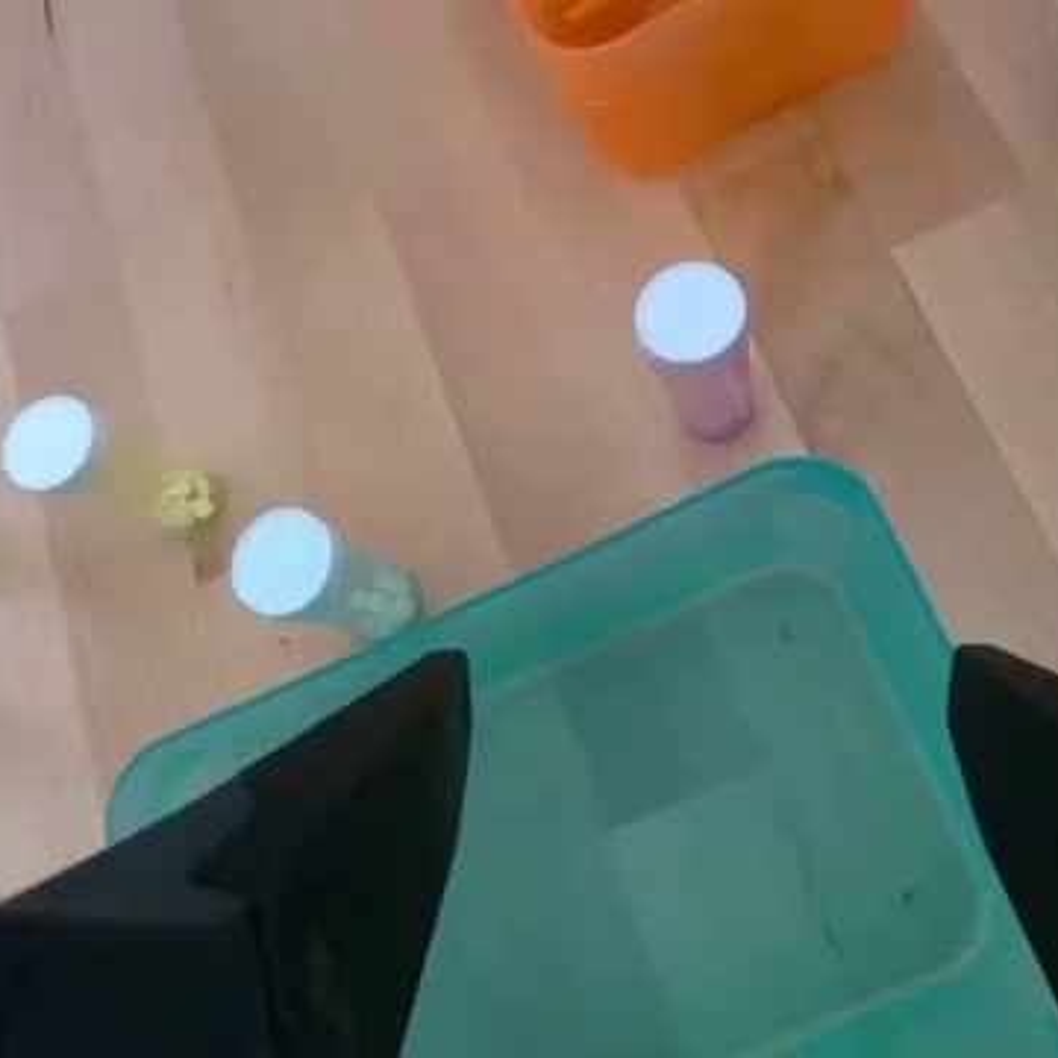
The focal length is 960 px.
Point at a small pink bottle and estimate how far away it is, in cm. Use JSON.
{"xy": [695, 307], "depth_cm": 22.5}
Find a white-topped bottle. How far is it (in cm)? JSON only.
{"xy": [315, 583], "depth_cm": 22.2}
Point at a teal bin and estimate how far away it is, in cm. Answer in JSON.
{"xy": [727, 897], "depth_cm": 24.8}
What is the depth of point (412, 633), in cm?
26.4
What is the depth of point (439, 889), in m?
0.093
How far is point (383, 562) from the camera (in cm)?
27.0
